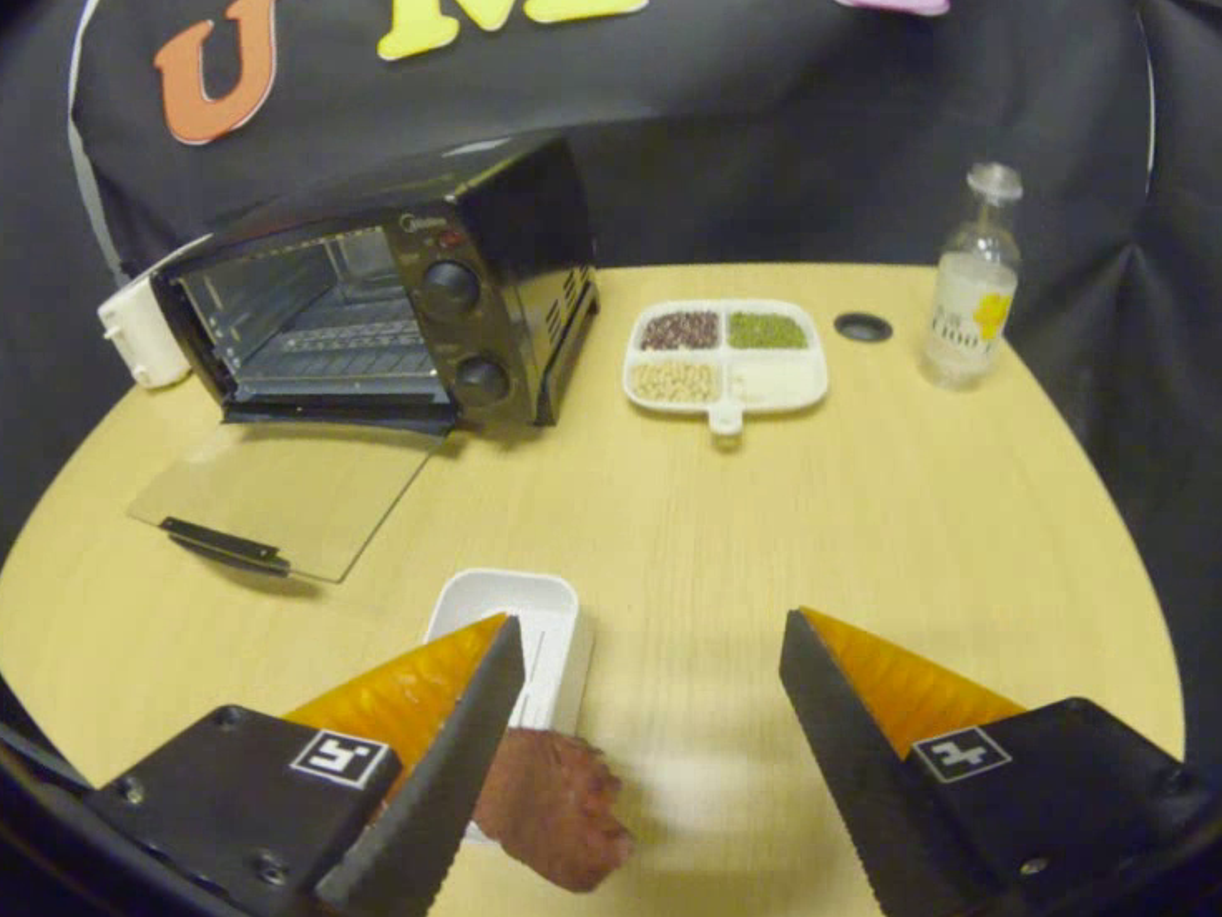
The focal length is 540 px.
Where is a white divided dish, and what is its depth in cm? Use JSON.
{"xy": [762, 377], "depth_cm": 39.9}
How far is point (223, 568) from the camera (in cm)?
28.9
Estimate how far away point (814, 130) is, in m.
0.55
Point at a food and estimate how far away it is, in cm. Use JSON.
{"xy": [666, 382], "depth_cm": 40.6}
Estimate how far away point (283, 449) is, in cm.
40.4
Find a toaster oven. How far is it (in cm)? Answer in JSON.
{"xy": [386, 303], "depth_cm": 50.8}
